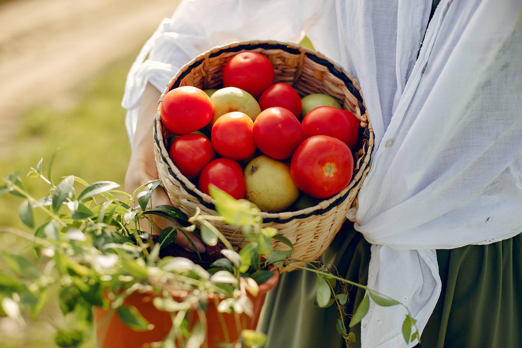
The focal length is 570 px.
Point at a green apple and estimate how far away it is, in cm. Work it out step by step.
Position in the image: (270, 184)
Endpoints: (252, 159), (286, 207)
Apparent span = √((286 − 252)² + (207 − 159)²) = 59 px
True span ≈ 7.4 cm
Depth = focal length × true span / apparent span = 570 × 7.4 / 59 = 71.5 cm
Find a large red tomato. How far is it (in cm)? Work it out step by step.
Position in the image: (322, 166)
Endpoints: (297, 186), (347, 146)
Apparent span = √((347 − 297)² + (186 − 146)²) = 64 px
True span ≈ 7.5 cm
Depth = focal length × true span / apparent span = 570 × 7.5 / 64 = 66.8 cm
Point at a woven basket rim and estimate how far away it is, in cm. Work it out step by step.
Position in the image: (263, 215)
Endpoints: (158, 103), (368, 165)
Apparent span = √((368 − 158)² + (165 − 103)²) = 219 px
True span ≈ 25.1 cm
Depth = focal length × true span / apparent span = 570 × 25.1 / 219 = 65.3 cm
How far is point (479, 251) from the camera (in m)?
0.72
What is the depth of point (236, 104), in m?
0.77
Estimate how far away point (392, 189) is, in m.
0.68
